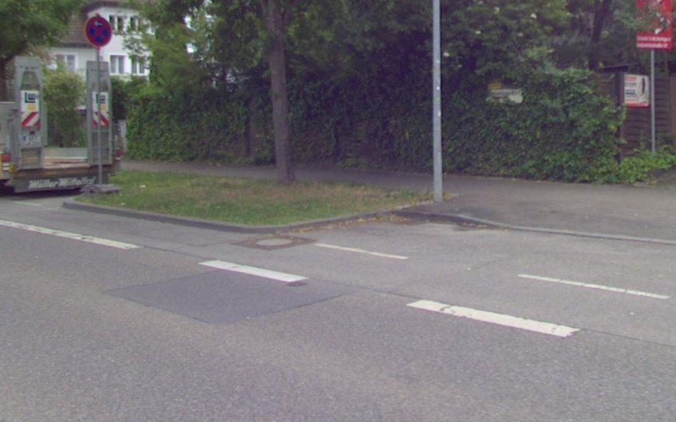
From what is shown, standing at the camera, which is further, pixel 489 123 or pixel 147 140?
pixel 147 140

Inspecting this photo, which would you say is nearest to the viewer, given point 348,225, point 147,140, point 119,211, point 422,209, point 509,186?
point 348,225

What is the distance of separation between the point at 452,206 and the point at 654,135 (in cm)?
458

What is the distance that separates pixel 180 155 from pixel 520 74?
42.0 feet

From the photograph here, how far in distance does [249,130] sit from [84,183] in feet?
18.0

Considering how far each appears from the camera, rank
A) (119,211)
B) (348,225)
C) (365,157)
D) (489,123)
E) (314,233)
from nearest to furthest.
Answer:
(314,233) < (348,225) < (119,211) < (489,123) < (365,157)

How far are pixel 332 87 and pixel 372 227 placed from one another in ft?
27.3

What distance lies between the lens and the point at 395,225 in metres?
10.8

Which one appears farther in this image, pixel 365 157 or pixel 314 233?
pixel 365 157

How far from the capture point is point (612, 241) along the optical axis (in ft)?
29.2

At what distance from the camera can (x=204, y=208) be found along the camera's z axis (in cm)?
1263

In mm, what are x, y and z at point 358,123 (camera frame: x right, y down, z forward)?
(489, -2012, 18120)

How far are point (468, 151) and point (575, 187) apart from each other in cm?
313

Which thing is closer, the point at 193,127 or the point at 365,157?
the point at 365,157

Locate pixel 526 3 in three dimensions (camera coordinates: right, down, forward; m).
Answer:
(3.61, -3.84, 14.06)

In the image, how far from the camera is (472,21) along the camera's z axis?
14.3 meters

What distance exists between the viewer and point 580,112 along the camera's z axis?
13542 millimetres

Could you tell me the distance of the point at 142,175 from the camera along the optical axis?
20.2 m

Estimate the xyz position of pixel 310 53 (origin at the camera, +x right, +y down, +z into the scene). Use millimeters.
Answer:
(-673, -3800, 18959)

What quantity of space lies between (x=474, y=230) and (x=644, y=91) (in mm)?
5540

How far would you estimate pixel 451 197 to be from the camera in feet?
42.5

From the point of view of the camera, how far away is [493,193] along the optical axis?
13.0 metres

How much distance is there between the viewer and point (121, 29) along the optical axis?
52.2 meters
